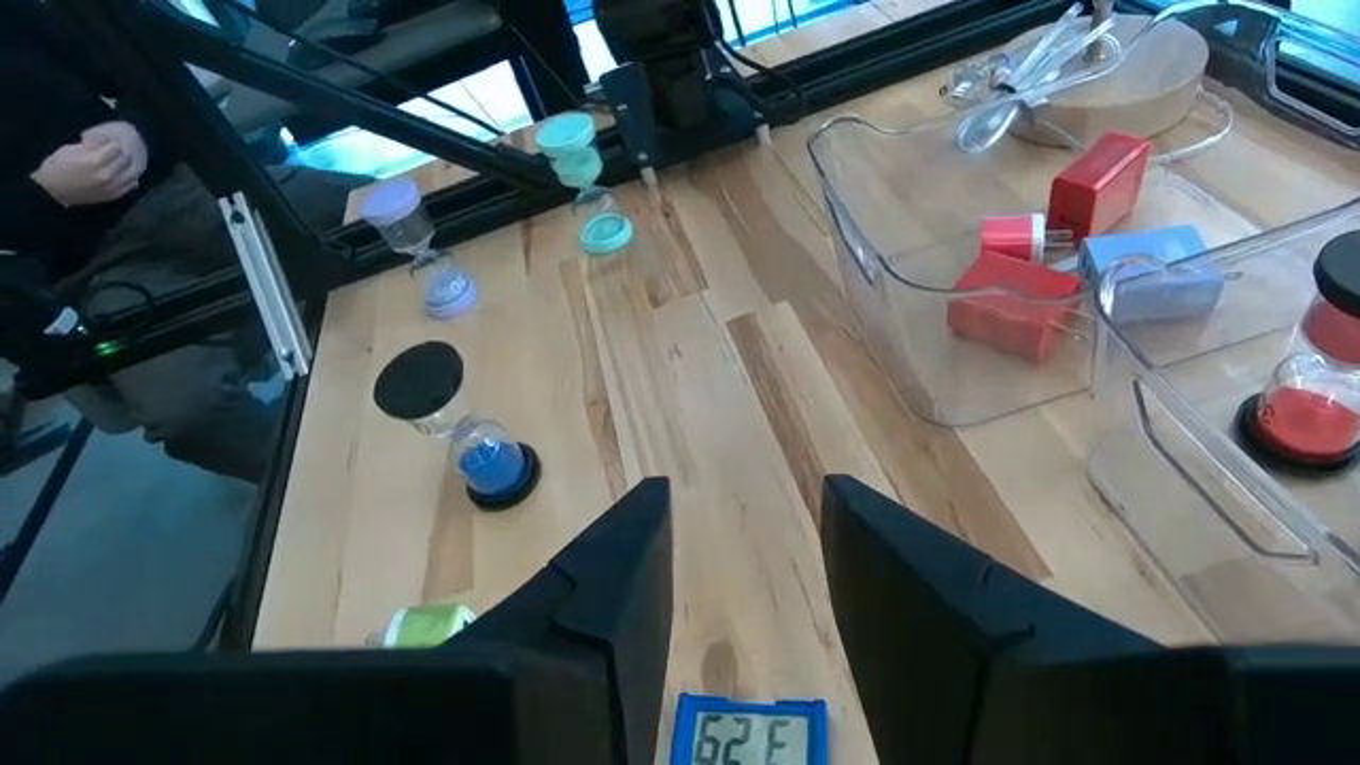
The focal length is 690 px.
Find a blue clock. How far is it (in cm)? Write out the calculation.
Position in the image: (729, 732)
Edges: (674, 728), (827, 728)
Size in the image = 827 - 674 = 153 px
Physical size ≈ 6.2 cm
Depth = focal length × physical size / size in the image = 690 × 6.2 / 153 = 28.0 cm
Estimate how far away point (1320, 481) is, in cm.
29.5
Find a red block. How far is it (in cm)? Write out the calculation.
Position in the image: (1093, 194)
Edges: (1058, 226), (1150, 144)
Size in the image = √((1150 - 1058)² + (226 - 144)²) = 123 px
Physical size ≈ 7.0 cm
Depth = focal length × physical size / size in the image = 690 × 7.0 / 123 = 39.3 cm
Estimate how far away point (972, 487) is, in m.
0.337
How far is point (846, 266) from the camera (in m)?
0.455
